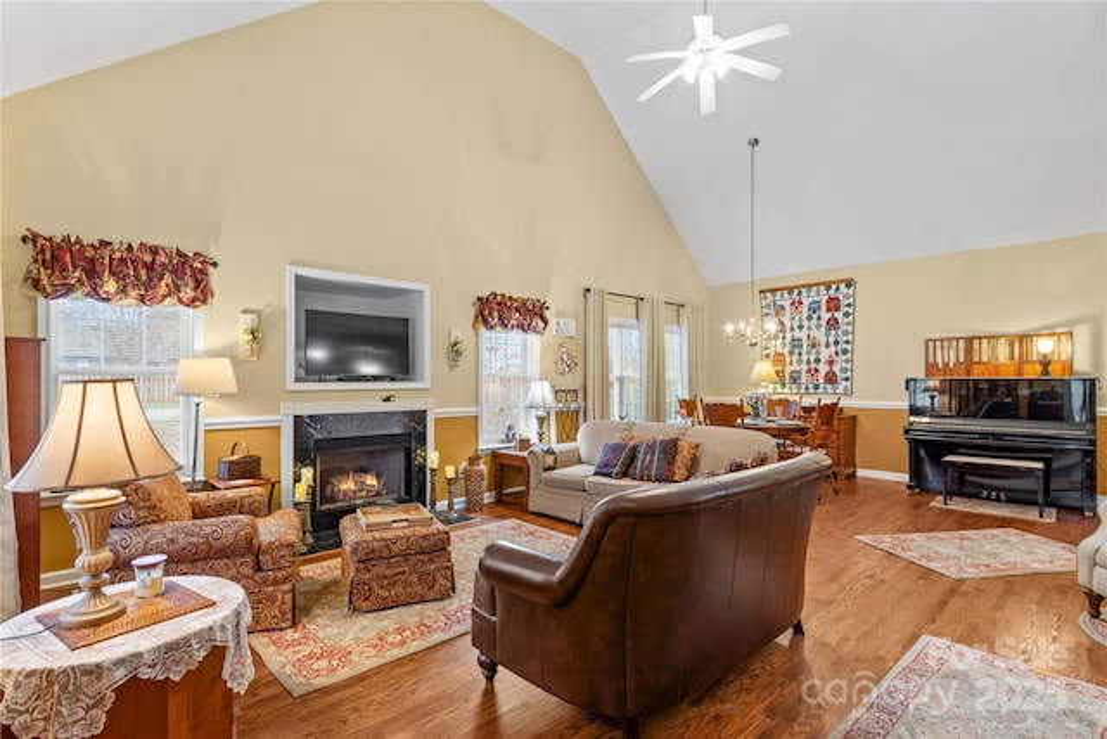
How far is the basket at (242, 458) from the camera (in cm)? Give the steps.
Edge pixels: (218, 462), (261, 462)
True size ≈ 31.9 cm
Size in pixels = 261 − 218 = 43 px
Focal length ≈ 550 px
Distance = focal length × true size ÷ size in pixels = 550 × 31.9 ÷ 43 = 408.0 cm
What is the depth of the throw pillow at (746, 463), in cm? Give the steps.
Edge pixels: (723, 469), (769, 457)
True size ≈ 33.0 cm
Size in pixels = √((769 − 723)² + (469 − 457)²) = 48 px
Distance = focal length × true size ÷ size in pixels = 550 × 33.0 ÷ 48 = 378.1 cm
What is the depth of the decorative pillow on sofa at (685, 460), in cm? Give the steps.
Edge pixels: (689, 439), (682, 481)
True size ≈ 35.9 cm
Size in pixels = √((689 − 682)² + (481 − 439)²) = 43 px
Distance = focal length × true size ÷ size in pixels = 550 × 35.9 ÷ 43 = 459.2 cm
